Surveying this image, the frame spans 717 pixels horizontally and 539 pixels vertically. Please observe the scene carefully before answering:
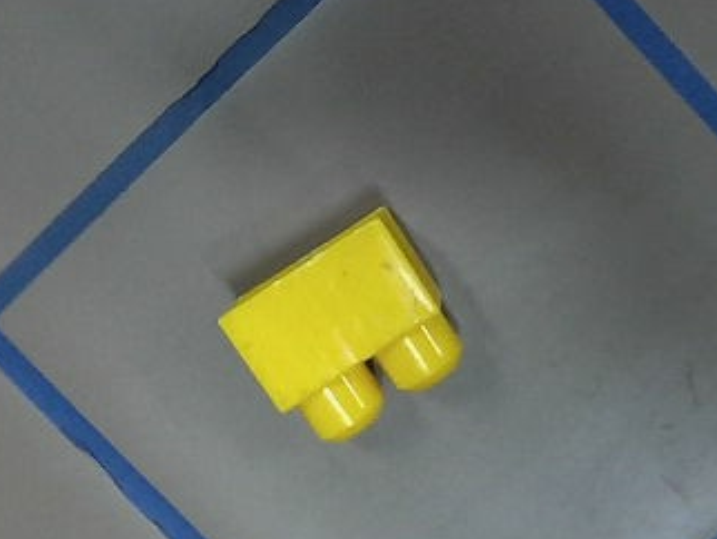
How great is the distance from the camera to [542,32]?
0.342m

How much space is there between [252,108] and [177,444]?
123mm

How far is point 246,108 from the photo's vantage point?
357 millimetres

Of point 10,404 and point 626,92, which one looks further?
point 10,404

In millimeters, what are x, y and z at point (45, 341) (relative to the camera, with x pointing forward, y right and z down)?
(377, -110, 25)

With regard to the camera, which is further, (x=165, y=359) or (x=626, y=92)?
(x=165, y=359)

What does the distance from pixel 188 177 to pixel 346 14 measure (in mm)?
78

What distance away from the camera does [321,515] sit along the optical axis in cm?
37.7

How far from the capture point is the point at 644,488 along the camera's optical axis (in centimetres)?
36.3

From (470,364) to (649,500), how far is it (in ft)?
0.261

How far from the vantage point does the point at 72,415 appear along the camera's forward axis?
14.96 inches

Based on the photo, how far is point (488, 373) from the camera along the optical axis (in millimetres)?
363

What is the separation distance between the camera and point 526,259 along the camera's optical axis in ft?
1.164

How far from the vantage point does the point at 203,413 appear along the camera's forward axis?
0.375 meters

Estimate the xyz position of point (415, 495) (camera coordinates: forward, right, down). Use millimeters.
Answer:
(372, 20, 80)

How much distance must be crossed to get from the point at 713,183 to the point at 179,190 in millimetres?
184

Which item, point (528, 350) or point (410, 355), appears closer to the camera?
point (410, 355)

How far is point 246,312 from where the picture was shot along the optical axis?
336mm

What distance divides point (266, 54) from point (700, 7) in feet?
0.485

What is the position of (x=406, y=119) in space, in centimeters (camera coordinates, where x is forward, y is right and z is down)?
(35.2, 1.6, -5.2)

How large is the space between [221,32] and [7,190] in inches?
3.68
